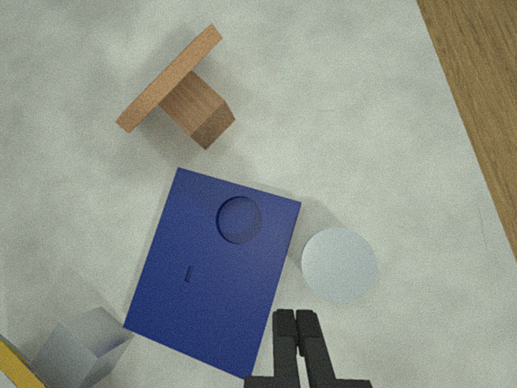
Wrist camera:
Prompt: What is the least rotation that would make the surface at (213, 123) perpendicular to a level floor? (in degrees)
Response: around 0°

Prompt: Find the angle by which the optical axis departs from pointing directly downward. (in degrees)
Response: around 12°

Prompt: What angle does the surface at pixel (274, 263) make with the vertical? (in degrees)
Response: around 90°

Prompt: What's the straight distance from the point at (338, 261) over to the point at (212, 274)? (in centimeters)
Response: around 10.0 centimetres

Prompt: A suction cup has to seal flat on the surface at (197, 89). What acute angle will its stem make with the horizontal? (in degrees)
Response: around 90°

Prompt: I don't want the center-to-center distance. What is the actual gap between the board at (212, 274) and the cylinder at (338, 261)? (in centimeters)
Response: around 1.1 centimetres

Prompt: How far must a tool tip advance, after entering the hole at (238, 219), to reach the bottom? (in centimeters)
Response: around 1.0 centimetres

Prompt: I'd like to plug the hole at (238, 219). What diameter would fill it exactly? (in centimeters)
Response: around 4.0 centimetres

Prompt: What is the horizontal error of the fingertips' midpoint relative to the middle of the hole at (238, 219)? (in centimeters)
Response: around 7.2 centimetres

